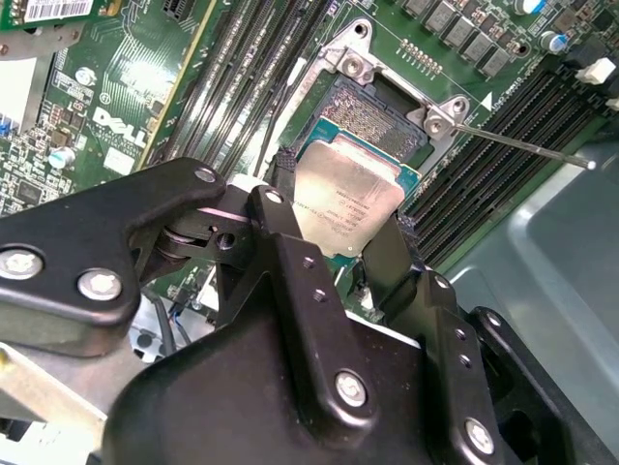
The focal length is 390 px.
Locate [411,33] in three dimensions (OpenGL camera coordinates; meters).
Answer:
(0.043, 0.082, -0.159)

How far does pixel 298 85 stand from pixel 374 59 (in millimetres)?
35

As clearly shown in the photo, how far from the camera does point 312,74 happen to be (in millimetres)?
168

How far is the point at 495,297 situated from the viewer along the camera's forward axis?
0.187 m

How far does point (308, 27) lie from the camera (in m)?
0.159

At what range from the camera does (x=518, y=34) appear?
15.7 centimetres

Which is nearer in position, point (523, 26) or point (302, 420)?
point (302, 420)

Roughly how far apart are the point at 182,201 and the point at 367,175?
0.072 metres

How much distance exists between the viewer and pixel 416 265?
0.420ft

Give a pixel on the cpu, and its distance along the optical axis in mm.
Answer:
(350, 189), 143 mm

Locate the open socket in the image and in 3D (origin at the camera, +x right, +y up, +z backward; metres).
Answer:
(372, 120), at (0.030, 0.051, -0.177)

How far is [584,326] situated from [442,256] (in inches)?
3.19

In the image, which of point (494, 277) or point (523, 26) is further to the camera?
point (494, 277)

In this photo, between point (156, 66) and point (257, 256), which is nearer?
point (257, 256)

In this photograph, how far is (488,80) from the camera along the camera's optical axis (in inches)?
6.59

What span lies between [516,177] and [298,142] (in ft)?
0.361

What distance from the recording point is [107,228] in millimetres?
72

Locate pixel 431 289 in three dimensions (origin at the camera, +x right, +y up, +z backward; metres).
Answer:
(0.037, -0.017, -0.114)

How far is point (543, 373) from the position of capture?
0.099 meters
